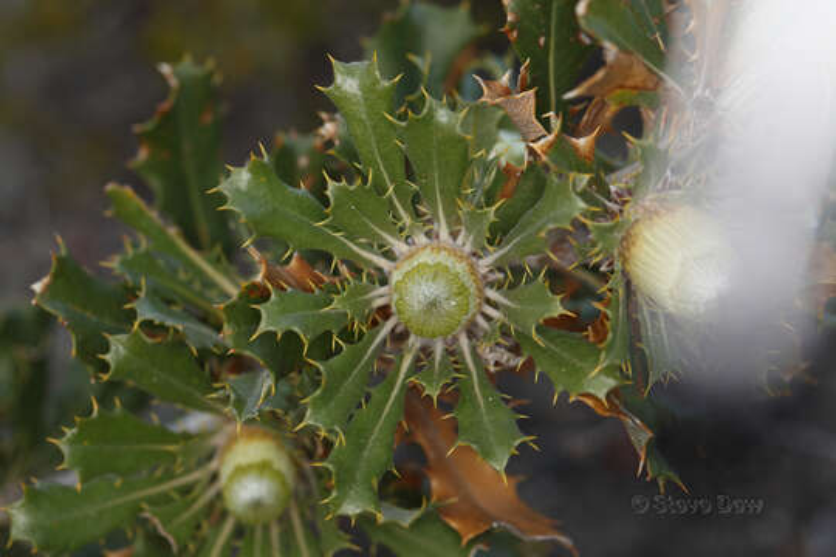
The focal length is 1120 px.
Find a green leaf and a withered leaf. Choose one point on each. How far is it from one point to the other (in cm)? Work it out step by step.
Green leaf: at (186, 153), depth: about 36.2 cm
Withered leaf: at (471, 481), depth: about 31.3 cm
Gap in the image plane: about 13.2 cm
Depth gap = 36.2 - 31.3 = 4.9 cm
Distance = sqrt(gap in the image plane^2 + depth gap^2) = sqrt(13.2^2 + 4.9^2) = 14.1 cm
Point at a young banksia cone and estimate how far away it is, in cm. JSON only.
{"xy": [677, 259], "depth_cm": 26.1}
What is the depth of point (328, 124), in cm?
30.0
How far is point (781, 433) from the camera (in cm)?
43.5
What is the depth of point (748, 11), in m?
0.268
